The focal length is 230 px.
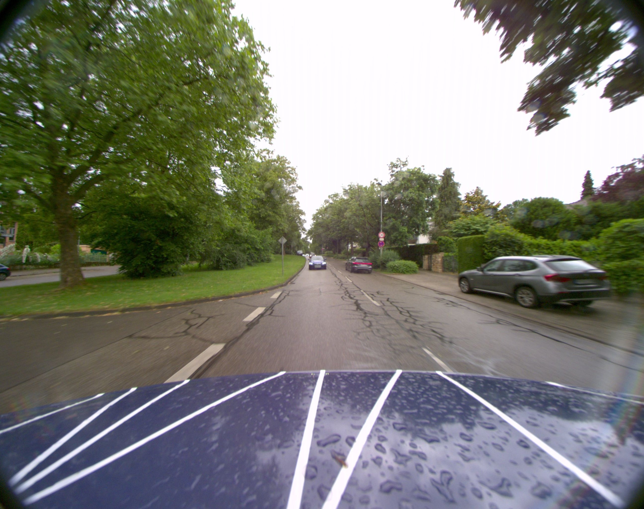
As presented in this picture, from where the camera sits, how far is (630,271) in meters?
6.93

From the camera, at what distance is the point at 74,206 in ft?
32.9

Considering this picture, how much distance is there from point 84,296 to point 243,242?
17153 millimetres

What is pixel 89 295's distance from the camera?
9.41 m

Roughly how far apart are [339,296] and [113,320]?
6962mm

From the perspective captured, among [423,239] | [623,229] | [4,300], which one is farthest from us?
[423,239]

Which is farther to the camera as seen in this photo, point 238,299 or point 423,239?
point 423,239

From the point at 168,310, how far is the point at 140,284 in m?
7.33

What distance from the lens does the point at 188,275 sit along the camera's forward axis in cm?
1794

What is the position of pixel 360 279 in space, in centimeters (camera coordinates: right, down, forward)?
(248, 150, 1511)

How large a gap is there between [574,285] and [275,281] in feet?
37.5

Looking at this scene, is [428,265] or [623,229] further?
[428,265]

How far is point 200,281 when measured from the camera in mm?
13194

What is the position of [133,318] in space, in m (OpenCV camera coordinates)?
(-5.47, 1.76, 6.52)

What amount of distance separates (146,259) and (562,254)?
25.5m

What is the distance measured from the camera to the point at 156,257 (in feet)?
46.4

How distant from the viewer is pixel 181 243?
50.8 ft

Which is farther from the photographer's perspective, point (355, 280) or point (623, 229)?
point (355, 280)

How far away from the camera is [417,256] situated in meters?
23.6

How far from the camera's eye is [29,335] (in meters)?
5.23

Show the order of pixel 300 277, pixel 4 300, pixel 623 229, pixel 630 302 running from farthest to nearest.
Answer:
1. pixel 300 277
2. pixel 4 300
3. pixel 623 229
4. pixel 630 302

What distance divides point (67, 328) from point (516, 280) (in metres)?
12.5

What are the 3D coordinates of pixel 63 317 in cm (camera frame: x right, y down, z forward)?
(-736, 172, 641)
